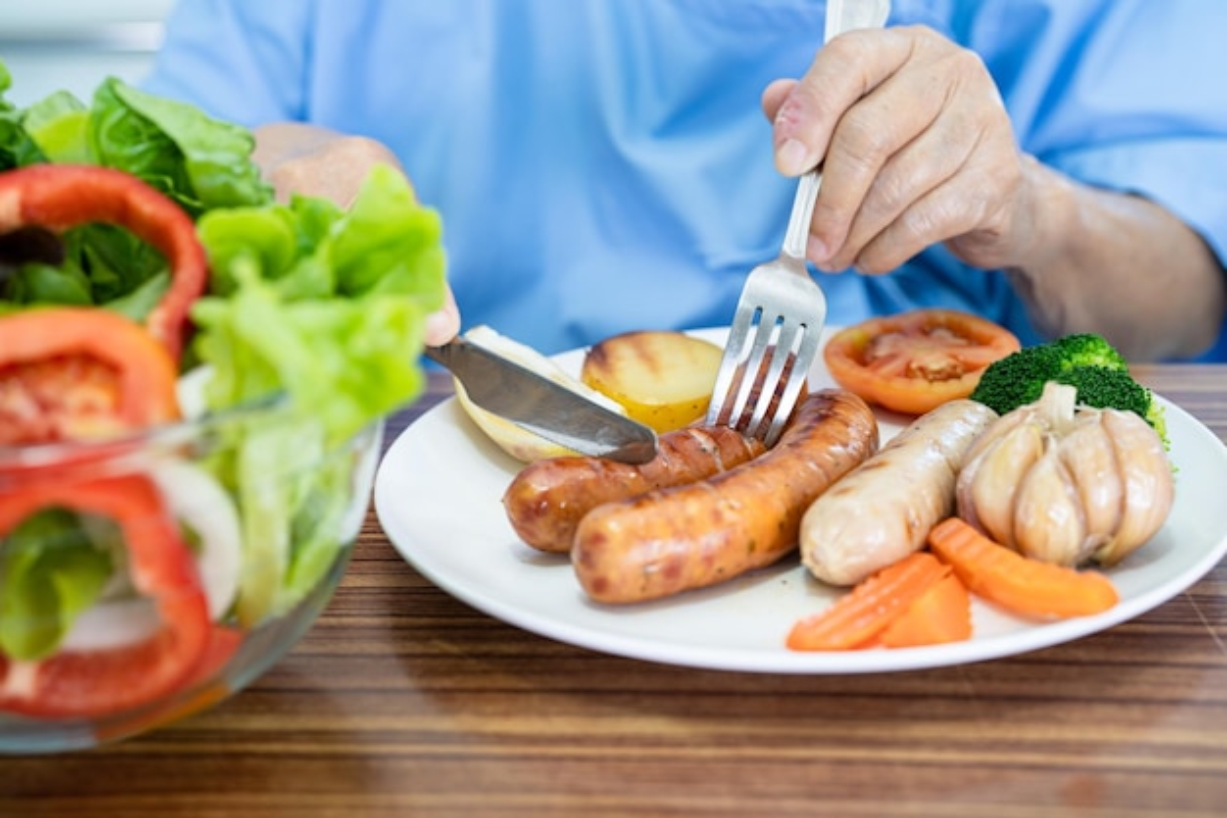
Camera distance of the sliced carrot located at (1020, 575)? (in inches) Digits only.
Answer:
21.9
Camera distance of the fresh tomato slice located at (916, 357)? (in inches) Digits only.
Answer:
30.3
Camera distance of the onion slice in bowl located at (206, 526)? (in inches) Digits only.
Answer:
18.4
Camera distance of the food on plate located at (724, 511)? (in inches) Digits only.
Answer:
22.8
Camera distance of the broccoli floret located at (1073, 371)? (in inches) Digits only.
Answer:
26.7
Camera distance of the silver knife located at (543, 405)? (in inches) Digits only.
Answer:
25.3
